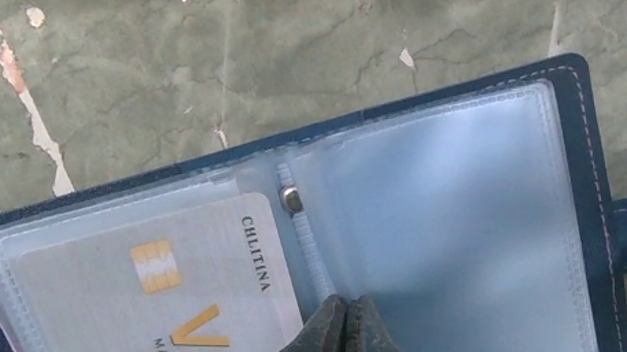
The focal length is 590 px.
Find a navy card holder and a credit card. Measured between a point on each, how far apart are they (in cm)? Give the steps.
Navy card holder: at (449, 214), depth ≈ 14.9 cm
Credit card: at (158, 299), depth ≈ 14.0 cm
Difference across the image ≈ 7.3 cm
Depth difference = 14.9 - 14.0 = 0.9 cm
Straight-line distance = sqrt(difference across the image^2 + depth difference^2) = sqrt(7.3^2 + 0.9^2) = 7.4 cm
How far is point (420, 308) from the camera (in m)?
0.15
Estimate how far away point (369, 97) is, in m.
0.14
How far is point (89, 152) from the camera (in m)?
0.13
